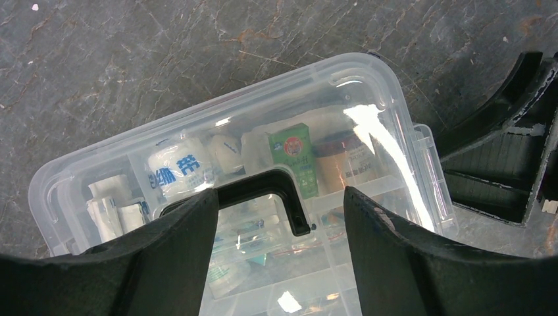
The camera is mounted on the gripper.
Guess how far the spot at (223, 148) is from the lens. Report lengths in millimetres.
156

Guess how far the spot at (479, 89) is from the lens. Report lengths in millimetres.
261

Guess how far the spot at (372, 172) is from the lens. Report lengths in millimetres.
148

